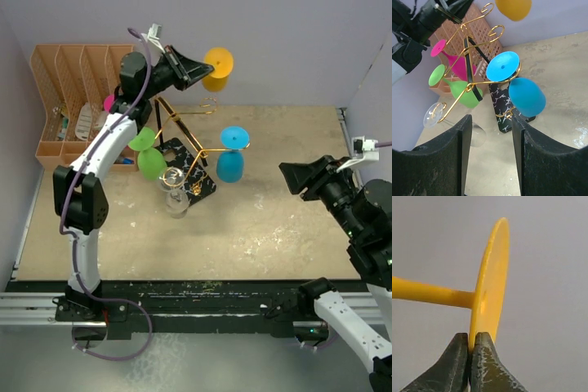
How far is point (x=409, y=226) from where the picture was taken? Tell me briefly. That's 72.1 cm.
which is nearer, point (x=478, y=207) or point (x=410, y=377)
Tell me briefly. Point (x=478, y=207) is closer to the camera.
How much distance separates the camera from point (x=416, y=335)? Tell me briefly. The depth is 78.3 cm.
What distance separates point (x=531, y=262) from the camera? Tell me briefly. Estimated at 71.1 cm.
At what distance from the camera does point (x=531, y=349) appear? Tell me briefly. Point (x=531, y=349) sits about 76.3 cm away.
